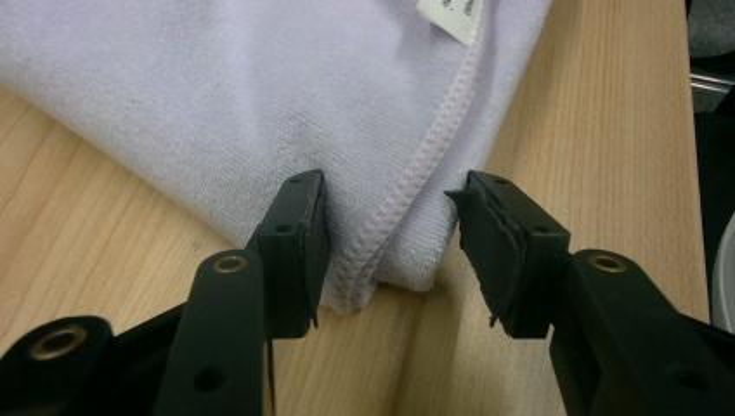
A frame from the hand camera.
1. Pixel <663, 143> is how far from pixel <146, 84> (centimetres)? Round it.
18
2. Please tell me the depth of pixel <163, 221> as seen from the camera. (Unit: centimetres) Round it.
13
3. From the camera, how far is pixel <470, 87> (centimetres)? Round it.
10
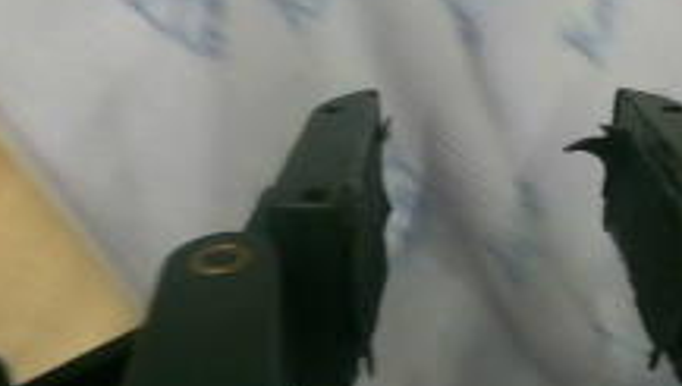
4. Pixel <17, 120> is how far from pixel <259, 277> (centimetres)? Round it.
9
5. Please tell me the depth of pixel <300, 211> as seen from the camera. (Unit: centimetres) Round it.
8
6. From the camera, how far is pixel <17, 120> (centimetres)? Round it.
14
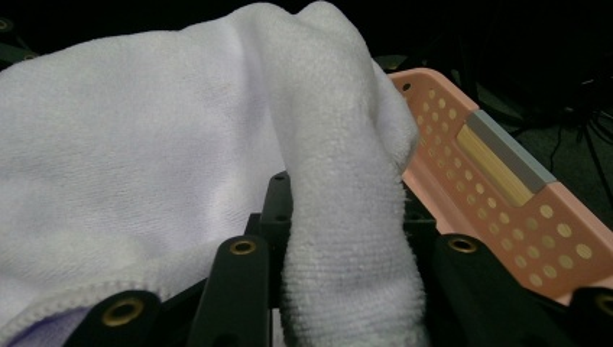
7. Pixel <256, 91> is how far from pixel <321, 193> (centimetres)? Round it.
9
8. Please tell me the depth of pixel <554, 263> as seen from the camera. (Unit: centimetres) Round it.
21
9. From the camera, how far is pixel <38, 140> (centimetres)? Round it.
12
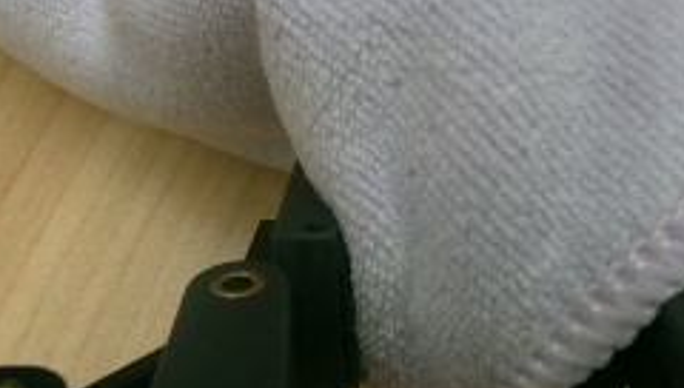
10. Pixel <628, 215> is how far from pixel <61, 95> (centimetres)? Round it.
12
11. Please tell me the depth of pixel <611, 104> as seen from the camera. (Unit: centimetres) Round it.
7
12. From the camera, how far is pixel <61, 95> (centimetres)? Round it.
13
